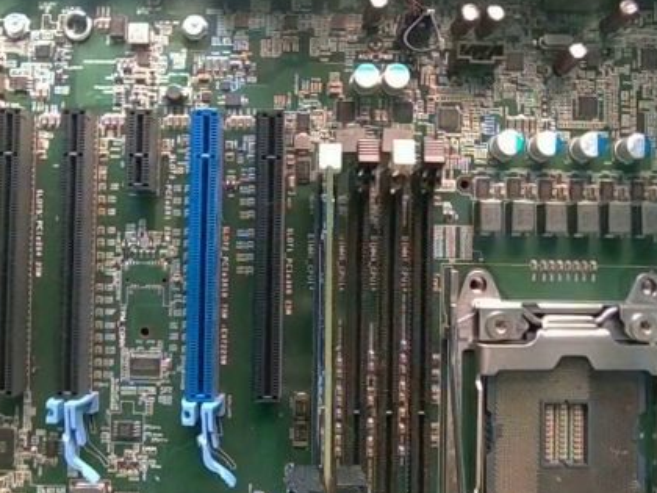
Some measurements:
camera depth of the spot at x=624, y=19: 0.199 m
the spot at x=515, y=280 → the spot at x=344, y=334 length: 0.058 m
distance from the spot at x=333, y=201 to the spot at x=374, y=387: 0.061 m
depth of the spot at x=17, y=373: 0.185 m
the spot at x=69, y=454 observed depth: 0.179 m
